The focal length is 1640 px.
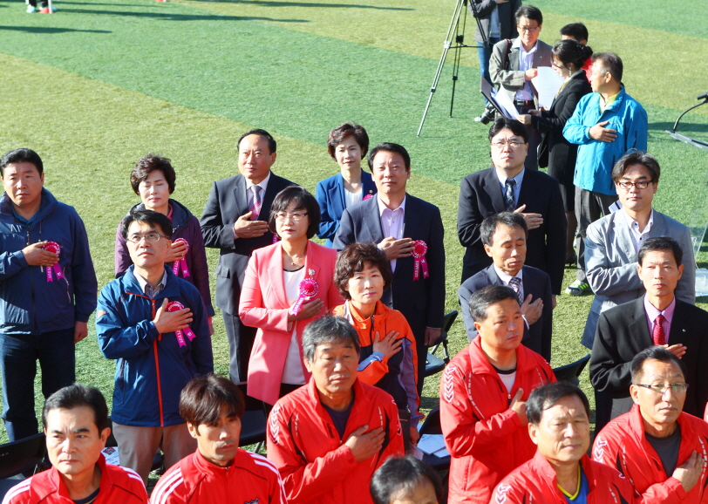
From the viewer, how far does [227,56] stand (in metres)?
28.6

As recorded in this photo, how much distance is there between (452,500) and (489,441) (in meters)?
0.49

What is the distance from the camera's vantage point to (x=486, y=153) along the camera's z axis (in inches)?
805

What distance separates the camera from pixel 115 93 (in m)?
24.7

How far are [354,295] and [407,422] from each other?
761mm

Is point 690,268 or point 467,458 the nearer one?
point 467,458

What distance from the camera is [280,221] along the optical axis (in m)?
9.18

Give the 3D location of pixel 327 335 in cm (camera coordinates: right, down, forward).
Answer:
(-12, 36, 710)

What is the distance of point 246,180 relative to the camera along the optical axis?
10.9m

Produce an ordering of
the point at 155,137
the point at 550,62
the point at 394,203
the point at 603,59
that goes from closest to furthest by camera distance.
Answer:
the point at 394,203, the point at 603,59, the point at 550,62, the point at 155,137

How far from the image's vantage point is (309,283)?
9039 millimetres

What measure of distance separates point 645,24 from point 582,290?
881 inches

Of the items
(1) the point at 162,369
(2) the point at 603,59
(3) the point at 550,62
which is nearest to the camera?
(1) the point at 162,369

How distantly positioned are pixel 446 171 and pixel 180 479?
13.1 metres

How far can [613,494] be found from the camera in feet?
20.8

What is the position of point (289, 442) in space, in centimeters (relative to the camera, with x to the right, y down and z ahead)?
(-27, 81, 691)

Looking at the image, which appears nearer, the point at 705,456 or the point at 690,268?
the point at 705,456

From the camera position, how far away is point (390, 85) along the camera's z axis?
2583 centimetres

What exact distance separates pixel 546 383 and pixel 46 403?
219 centimetres

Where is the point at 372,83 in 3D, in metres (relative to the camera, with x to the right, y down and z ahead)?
(0.30, -2.69, 26.03)

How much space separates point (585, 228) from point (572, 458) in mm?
7963

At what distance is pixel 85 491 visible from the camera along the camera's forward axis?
646 centimetres
